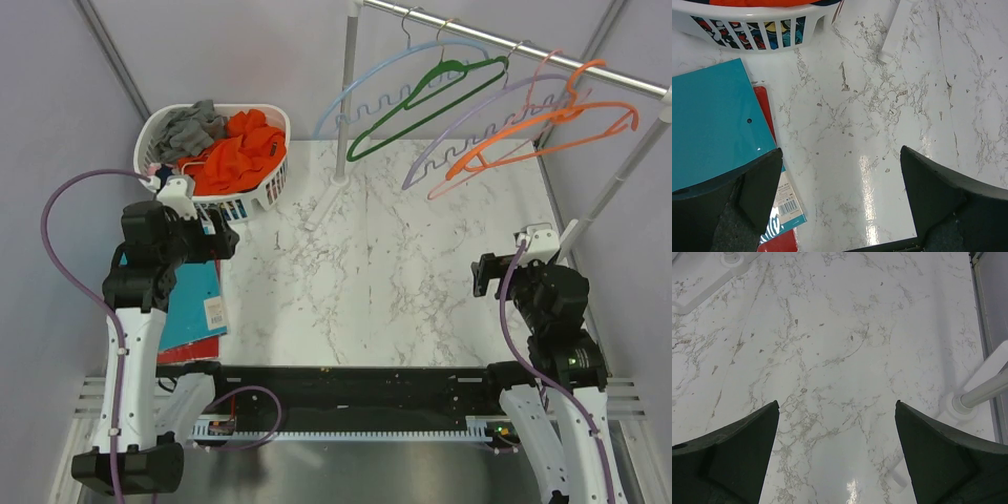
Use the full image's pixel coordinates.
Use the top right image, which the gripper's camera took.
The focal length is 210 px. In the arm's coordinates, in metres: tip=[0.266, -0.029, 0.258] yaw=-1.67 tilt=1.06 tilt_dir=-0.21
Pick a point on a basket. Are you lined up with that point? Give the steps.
Basket: at (735, 12)
Where the gripper would land if lowered vertically: (817, 157)
Offset right in the picture: about -0.108 m
Offset up in the picture: about 0.164 m
Picture right, in the arm's axes = (cos(yaw), sin(yaw)) = (cos(-1.67), sin(-1.67)) = (-0.099, -0.995)
Picture up, in the arm's axes = (-sin(yaw), cos(yaw)) = (0.995, -0.099)
Move = offset right * picture right + offset up * picture up = -0.108 * (-0.099, -0.995) + 0.164 * (0.995, -0.099) = (0.174, 0.091) m
New position = tip + move = (0.266, -0.029) + (0.174, 0.091) = (0.440, 0.062) m
Length of the move = sqrt(0.174^2 + 0.091^2) = 0.196 m
Lined up (within 0.02 m)? 0.196 >= 0.02, so no
